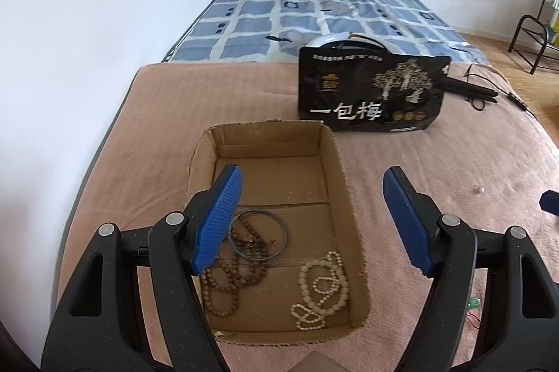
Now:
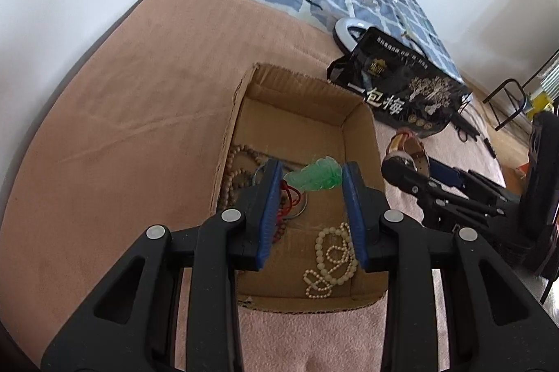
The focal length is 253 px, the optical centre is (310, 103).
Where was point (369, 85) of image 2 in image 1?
[331, 103]
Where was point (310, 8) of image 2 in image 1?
[279, 45]
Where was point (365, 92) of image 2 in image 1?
[331, 111]
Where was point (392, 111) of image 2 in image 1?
[372, 117]
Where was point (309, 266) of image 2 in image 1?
[296, 300]
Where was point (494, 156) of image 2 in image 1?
[524, 108]
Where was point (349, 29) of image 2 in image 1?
hidden
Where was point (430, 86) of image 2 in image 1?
[398, 75]
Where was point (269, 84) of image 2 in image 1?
[230, 141]
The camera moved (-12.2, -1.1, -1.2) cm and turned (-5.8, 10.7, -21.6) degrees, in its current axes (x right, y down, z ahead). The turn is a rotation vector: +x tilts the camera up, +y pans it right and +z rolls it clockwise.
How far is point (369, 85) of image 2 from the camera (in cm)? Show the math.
Match in image 1: (331, 103)
Lens distortion: small
Corrected for the turn = (331, 103) rotated by (5.8, -10.7, 21.6) degrees = (288, 77)
Shift in x = 288 - 369 = -81 px
Pixels from centre = 288 - 310 = -22 px
Depth = (focal length · move right - pixels from centre · move ahead) / shift = (253 · (-12.2) - (-22) · (-1.2)) / (-81) = (-3086.6 - 26.4) / (-81) = -3113 / (-81) = 38.4 cm
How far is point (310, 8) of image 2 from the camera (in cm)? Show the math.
Match in image 1: (279, 45)
Lens distortion: small
Corrected for the turn = (279, 45) rotated by (5.8, -10.7, 21.6) degrees = (259, -2)
Shift in x = 259 - 310 = -51 px
Pixels from centre = 259 - 310 = -51 px
Depth = (focal length · move right - pixels from centre · move ahead) / shift = (253 · (-12.2) - (-51) · (-1.2)) / (-51) = (-3086.6 - 61.2) / (-51) = -3147.8 / (-51) = 61.7 cm
